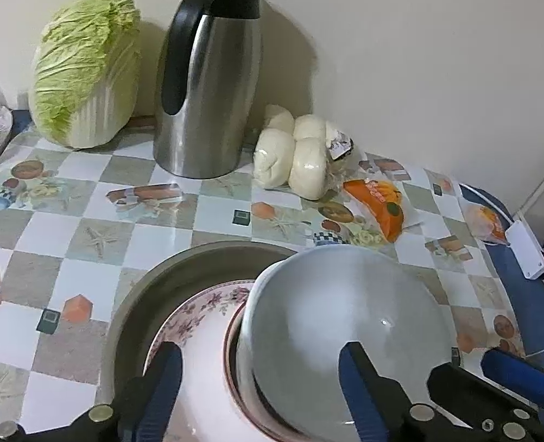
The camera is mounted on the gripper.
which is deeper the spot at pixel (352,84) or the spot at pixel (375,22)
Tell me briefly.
The spot at pixel (352,84) is further away.
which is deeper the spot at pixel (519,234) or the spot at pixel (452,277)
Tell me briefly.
The spot at pixel (519,234) is further away.
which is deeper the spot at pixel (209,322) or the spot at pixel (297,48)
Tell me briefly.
The spot at pixel (297,48) is further away.
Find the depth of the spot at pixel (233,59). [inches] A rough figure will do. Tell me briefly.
Estimated at 13 inches.
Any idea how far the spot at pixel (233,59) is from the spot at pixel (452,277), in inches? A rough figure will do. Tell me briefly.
They're about 16 inches apart.
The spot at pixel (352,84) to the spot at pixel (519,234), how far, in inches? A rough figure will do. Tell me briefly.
Around 17 inches.
